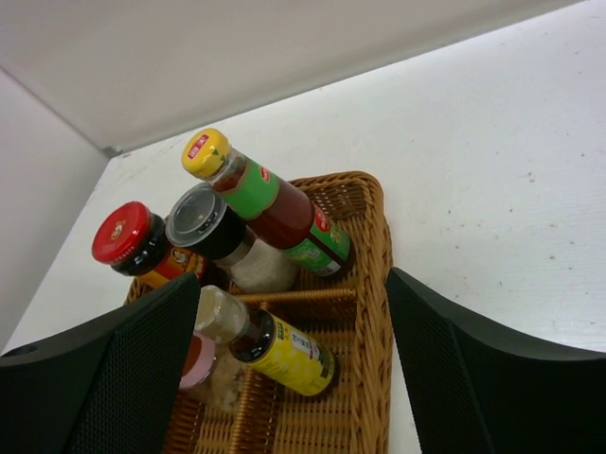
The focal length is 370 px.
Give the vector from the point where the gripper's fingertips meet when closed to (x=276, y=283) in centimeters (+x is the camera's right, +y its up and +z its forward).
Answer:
(-2.3, -3.2, 21.4)

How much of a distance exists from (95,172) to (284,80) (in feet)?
1.695

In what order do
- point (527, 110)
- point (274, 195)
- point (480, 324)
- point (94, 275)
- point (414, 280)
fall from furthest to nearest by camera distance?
point (94, 275) → point (527, 110) → point (274, 195) → point (414, 280) → point (480, 324)

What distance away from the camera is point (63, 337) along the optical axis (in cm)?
8.5

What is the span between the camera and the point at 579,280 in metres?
0.277

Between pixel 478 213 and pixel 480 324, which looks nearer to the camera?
pixel 480 324

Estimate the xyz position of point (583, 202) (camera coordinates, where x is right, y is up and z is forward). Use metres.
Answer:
(0.232, 0.023, 0.306)

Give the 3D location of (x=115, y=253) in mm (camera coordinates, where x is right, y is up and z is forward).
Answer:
(-167, -21, 328)

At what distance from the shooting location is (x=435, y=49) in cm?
50.3

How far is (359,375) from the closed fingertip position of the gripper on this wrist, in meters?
0.136

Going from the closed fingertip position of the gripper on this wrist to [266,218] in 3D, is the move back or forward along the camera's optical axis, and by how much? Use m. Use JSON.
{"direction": "forward", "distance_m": 0.129}

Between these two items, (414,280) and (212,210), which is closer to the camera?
(414,280)

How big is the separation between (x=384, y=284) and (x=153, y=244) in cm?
21.2

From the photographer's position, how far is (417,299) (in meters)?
0.109

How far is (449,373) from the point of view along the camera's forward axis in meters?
0.085

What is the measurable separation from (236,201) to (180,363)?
0.154 meters

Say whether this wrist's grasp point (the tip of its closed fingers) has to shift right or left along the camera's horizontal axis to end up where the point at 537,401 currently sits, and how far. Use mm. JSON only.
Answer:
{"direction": "right", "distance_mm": 39}

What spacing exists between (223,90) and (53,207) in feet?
1.431

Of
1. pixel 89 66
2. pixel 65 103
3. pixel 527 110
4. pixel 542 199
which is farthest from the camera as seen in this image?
pixel 65 103

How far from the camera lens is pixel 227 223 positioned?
29.9 cm

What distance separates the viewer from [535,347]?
7.0 cm

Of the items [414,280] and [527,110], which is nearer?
[414,280]

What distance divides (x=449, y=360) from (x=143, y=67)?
71.1 cm

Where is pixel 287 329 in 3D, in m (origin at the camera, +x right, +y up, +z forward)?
(-0.012, -0.070, 0.261)

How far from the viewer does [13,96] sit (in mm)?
715

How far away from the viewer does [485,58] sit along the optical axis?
0.448 m

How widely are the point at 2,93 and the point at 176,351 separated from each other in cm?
83.9
